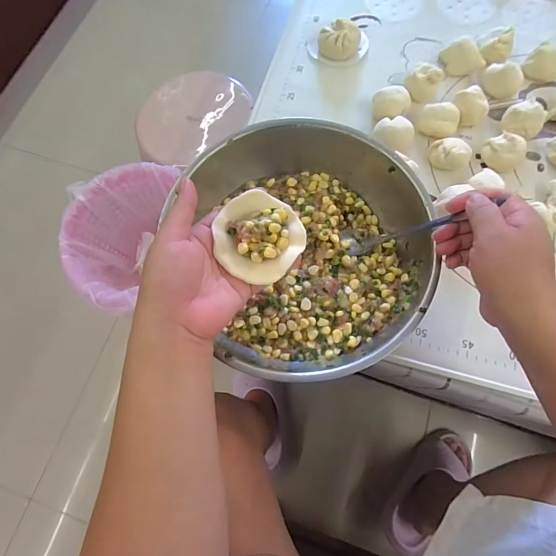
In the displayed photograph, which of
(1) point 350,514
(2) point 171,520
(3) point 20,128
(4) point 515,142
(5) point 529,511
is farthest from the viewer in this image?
(3) point 20,128

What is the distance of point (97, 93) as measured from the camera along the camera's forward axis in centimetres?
114.7

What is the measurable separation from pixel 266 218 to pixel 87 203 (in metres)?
0.522

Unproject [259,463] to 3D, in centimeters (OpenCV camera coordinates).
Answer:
(-1.8, 18.4, 33.1)

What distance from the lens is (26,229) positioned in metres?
0.955

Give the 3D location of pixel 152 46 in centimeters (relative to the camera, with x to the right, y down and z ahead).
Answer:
(-46.3, -85.4, 122.5)

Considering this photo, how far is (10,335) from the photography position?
937mm

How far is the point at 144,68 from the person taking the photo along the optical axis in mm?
1205

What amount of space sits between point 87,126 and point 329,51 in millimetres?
980

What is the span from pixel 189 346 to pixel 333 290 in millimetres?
161

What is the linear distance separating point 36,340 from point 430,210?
1.100 meters

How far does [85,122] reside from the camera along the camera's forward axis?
3.673 ft

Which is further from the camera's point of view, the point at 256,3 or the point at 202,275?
the point at 256,3

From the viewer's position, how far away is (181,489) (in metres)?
0.217

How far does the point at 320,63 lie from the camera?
48.0 cm

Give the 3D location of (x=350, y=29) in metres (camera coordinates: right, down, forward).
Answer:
(0.101, -0.343, 0.460)

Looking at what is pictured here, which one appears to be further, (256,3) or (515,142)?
(256,3)

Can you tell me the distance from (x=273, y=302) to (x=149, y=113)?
23.11 inches

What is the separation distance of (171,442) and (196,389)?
0.119 ft

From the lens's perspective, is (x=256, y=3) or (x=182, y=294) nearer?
(x=182, y=294)

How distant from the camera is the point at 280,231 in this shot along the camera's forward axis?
285 millimetres

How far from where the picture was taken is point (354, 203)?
0.392 metres

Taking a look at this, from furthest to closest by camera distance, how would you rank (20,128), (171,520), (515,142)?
1. (20,128)
2. (515,142)
3. (171,520)
